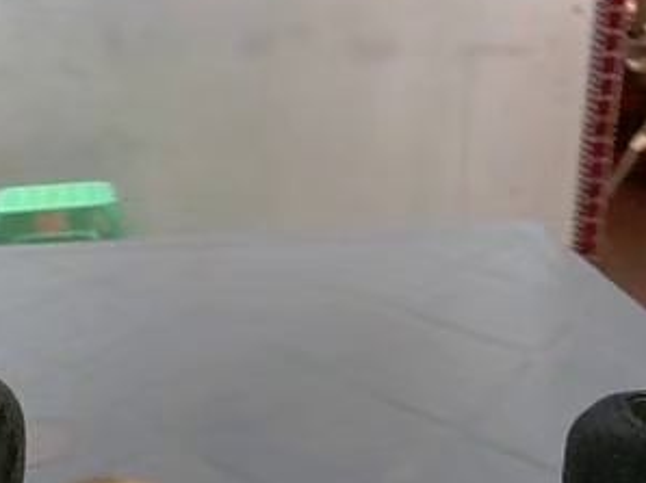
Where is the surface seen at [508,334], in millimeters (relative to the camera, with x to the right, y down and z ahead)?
(117, 60, 570)

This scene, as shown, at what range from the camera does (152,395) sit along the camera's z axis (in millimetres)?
477

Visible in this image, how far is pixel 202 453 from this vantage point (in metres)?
0.411

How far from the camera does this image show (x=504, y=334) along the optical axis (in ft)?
1.869

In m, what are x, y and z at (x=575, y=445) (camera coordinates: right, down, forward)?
(0.029, 0.024, 0.104)

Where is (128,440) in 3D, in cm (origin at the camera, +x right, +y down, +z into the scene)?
(-9.6, 9.9, 42.2)

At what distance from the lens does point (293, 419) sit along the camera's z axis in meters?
0.449

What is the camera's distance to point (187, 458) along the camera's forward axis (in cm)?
40.8

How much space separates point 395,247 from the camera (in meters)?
0.842

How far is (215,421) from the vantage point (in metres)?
0.445

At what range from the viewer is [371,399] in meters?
0.474

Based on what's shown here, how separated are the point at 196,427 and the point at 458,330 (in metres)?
0.211

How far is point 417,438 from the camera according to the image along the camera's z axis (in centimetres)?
43.0
